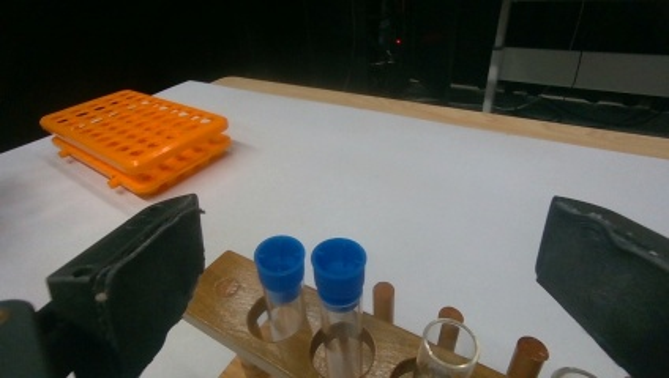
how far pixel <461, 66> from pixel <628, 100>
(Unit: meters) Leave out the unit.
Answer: 0.849
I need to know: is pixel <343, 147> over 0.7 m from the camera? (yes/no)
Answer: No
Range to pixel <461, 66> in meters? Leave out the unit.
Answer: 2.080
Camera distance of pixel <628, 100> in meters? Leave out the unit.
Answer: 1.709
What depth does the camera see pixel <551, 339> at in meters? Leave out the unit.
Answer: 0.202
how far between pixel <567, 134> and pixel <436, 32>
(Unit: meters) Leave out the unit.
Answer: 1.489
